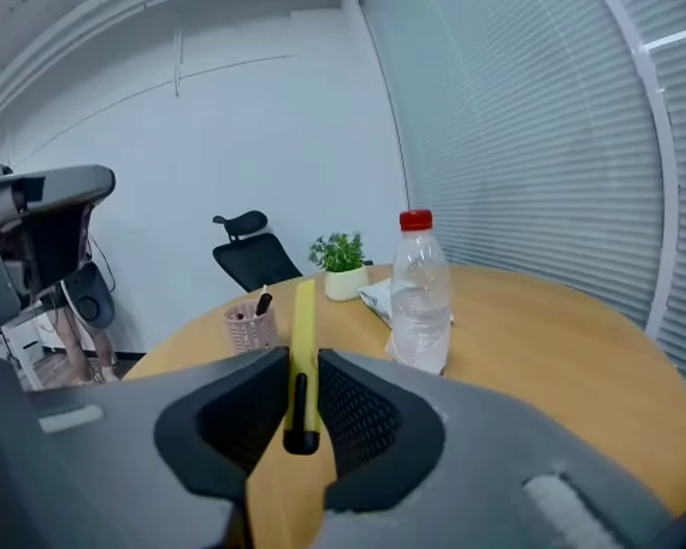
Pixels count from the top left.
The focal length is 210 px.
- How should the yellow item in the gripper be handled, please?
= It looks like a utility knife, so please keep any blade retracted and hold it firmly by its handle.
- Estimate, in the real 3D scene, the distance from the small potted plant at (345, 265) to the red cap at (415, 220). Measure in mm. No need to be exact. Digits only.
= 388
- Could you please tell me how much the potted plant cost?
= I'm sorry, but I can't tell the plant's price from a photo.
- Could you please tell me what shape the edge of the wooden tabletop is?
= The tabletop has a curved, rounded edge.
- Find the depth of the red cap at (415, 220). Measure in mm. No need to be exact. Digits only.
= 193
